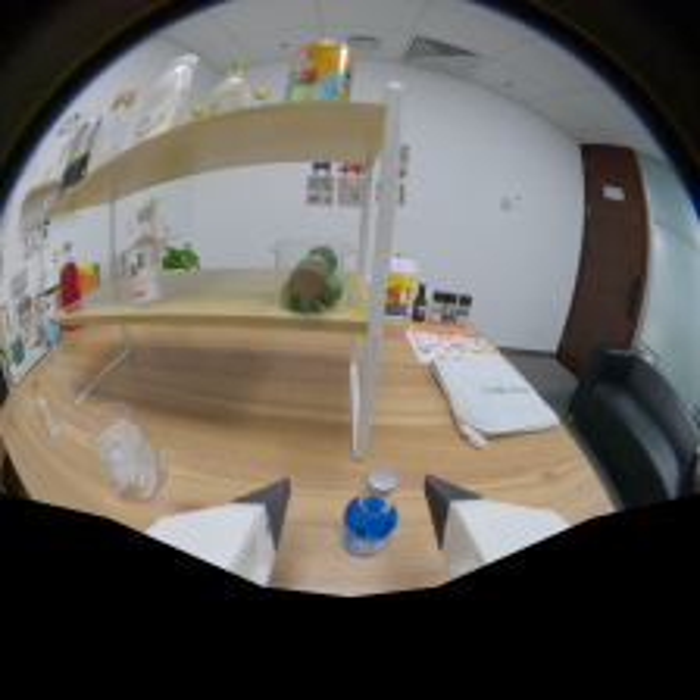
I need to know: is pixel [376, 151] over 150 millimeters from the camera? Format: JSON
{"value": true}
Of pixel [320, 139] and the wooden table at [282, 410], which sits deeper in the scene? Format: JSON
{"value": "wooden table at [282, 410]"}
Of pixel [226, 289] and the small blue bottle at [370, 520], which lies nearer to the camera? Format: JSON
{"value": "small blue bottle at [370, 520]"}
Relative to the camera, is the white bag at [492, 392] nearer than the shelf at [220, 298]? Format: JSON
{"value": false}
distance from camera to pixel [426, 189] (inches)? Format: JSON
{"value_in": 66.8}
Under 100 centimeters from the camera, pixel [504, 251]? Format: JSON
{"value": false}
